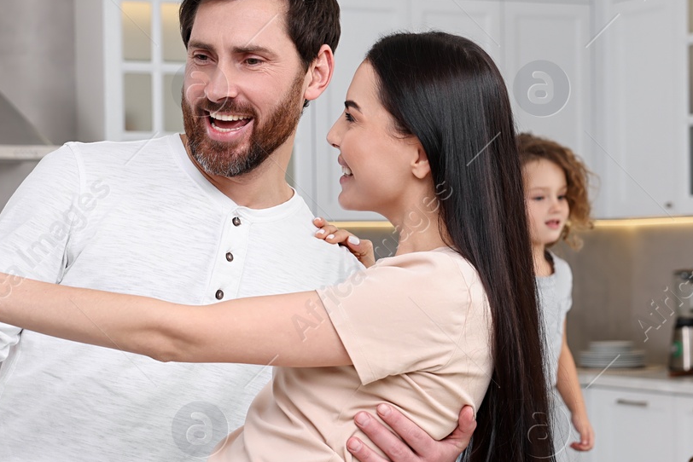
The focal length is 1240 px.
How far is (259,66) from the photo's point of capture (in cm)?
153

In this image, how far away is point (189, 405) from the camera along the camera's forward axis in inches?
58.6

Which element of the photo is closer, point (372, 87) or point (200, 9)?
point (372, 87)

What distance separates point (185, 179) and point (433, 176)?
402mm

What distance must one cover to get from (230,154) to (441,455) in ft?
1.63

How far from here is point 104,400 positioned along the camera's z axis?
4.85ft

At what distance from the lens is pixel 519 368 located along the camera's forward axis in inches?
51.0

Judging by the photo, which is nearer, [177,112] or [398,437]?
[398,437]

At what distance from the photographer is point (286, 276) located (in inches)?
62.4

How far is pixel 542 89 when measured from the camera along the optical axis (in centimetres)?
507

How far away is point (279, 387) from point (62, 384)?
37 cm

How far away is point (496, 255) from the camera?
1.29 m

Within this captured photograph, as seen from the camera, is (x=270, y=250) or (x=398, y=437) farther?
(x=270, y=250)

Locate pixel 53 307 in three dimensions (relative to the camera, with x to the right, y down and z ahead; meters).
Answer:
(-0.25, 0.07, 1.08)

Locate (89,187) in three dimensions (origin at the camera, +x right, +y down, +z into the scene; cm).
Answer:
(-31, -5, 152)

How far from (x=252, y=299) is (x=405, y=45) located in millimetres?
340

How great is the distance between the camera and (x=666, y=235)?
5419mm

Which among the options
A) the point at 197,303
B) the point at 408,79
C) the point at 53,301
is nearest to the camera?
the point at 53,301

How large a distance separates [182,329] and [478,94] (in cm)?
42

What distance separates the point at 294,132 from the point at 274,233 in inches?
5.2

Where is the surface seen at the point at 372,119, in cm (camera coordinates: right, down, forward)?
(3, -12, 130)

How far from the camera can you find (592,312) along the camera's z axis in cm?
568

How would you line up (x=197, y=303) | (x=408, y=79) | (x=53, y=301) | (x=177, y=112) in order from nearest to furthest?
(x=53, y=301) < (x=408, y=79) < (x=197, y=303) < (x=177, y=112)
